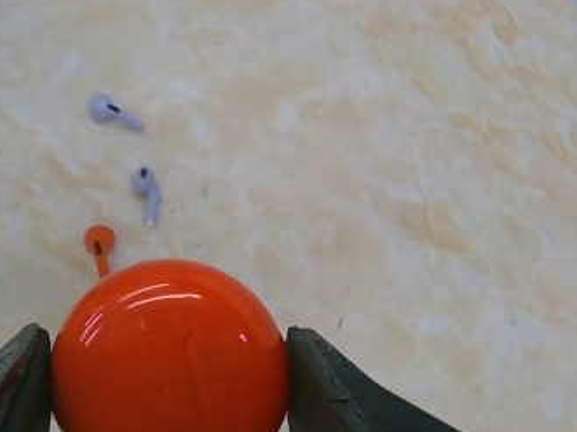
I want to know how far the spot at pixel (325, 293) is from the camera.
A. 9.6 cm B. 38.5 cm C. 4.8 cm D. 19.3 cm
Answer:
B
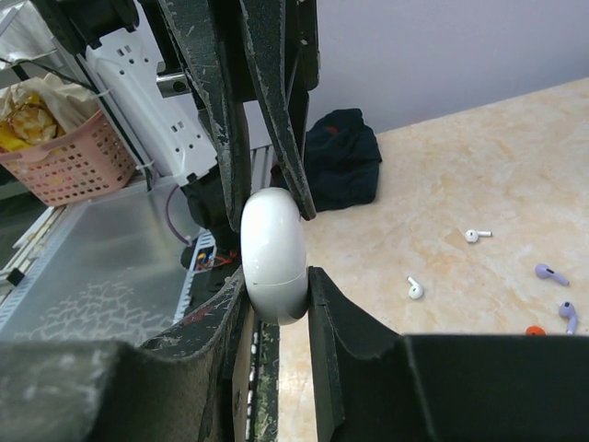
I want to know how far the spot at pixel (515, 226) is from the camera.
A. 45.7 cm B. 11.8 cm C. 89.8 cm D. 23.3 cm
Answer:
A
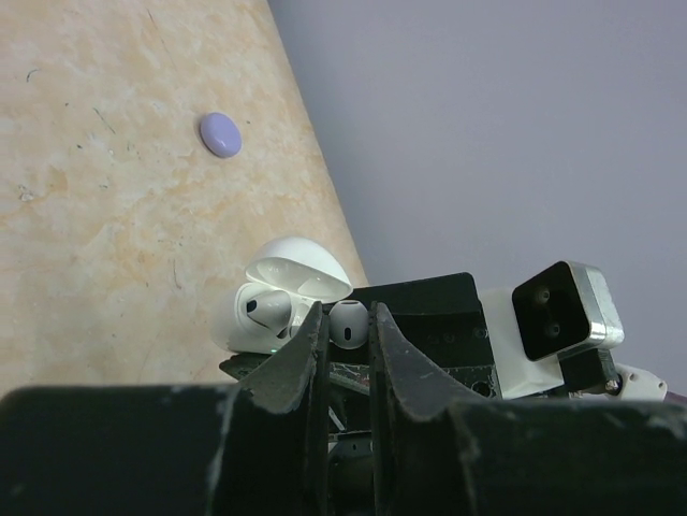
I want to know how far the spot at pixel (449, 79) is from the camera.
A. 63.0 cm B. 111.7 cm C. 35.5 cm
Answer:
A
